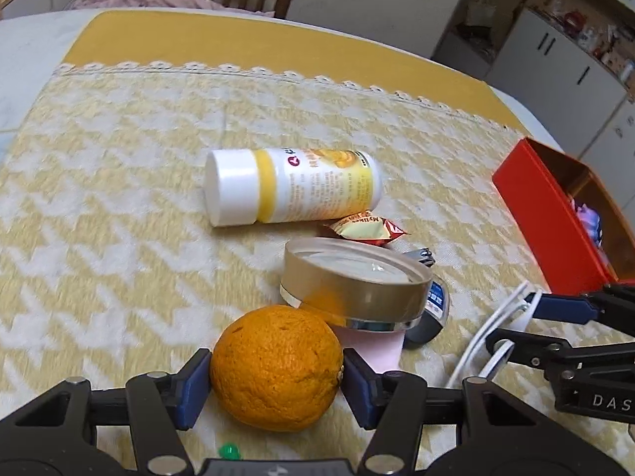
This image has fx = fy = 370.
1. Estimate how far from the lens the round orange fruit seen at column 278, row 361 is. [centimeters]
12.5
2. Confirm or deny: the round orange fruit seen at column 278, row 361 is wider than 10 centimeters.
No.
